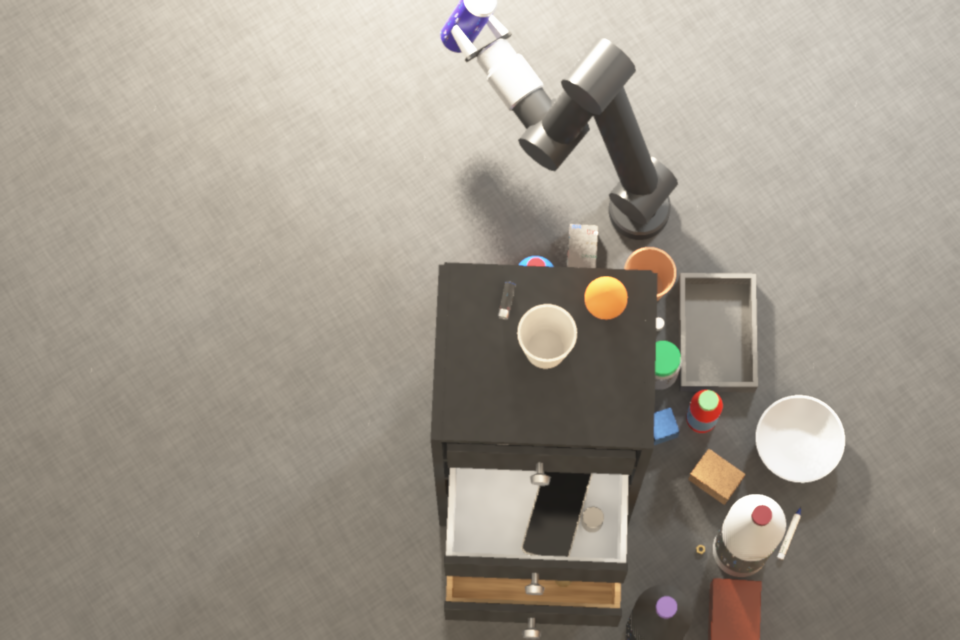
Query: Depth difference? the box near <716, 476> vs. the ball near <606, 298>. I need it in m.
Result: 0.61 m
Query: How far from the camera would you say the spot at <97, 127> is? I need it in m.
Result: 3.97 m
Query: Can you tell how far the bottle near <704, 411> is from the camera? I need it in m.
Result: 3.73 m
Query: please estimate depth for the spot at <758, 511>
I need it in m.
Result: 3.48 m
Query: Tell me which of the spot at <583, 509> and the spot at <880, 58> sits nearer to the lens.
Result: The spot at <583, 509>
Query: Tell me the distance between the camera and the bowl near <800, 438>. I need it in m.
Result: 3.82 m
